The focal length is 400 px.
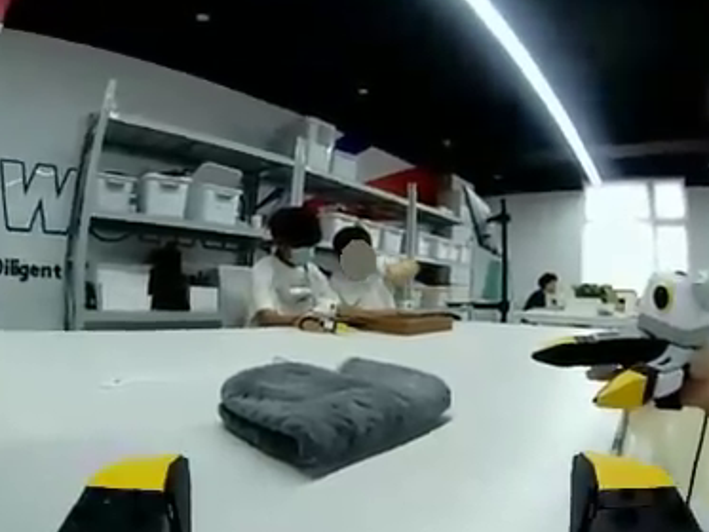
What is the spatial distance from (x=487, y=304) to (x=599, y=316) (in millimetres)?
1348

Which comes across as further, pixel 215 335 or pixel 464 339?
pixel 464 339

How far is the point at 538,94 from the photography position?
2.82 meters

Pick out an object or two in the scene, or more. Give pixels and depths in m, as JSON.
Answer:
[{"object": "grey folded towel", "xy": [333, 405], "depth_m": 0.371}]

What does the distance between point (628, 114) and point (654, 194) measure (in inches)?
77.38

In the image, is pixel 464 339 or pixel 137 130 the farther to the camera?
pixel 137 130

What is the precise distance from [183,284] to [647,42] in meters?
4.00

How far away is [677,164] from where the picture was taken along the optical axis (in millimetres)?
4116

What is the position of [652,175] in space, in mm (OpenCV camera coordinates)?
(4322, -1379, 4592)

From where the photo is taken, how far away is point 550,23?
236.3cm

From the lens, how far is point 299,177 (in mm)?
2884

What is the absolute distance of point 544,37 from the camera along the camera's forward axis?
8.339 feet

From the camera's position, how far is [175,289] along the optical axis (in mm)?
2509

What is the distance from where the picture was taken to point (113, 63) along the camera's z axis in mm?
2341

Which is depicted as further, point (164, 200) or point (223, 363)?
point (164, 200)

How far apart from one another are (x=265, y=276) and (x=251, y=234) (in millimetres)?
832

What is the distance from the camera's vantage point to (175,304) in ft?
8.20

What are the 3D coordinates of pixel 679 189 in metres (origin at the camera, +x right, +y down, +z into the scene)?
(4.719, -1.195, 4.395)
